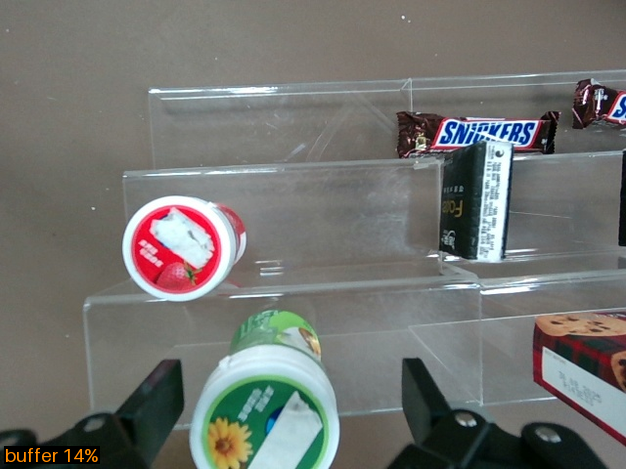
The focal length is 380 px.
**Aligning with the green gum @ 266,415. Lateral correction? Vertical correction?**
left by 0.8 cm, down by 0.8 cm

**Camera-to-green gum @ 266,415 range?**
13.3 cm

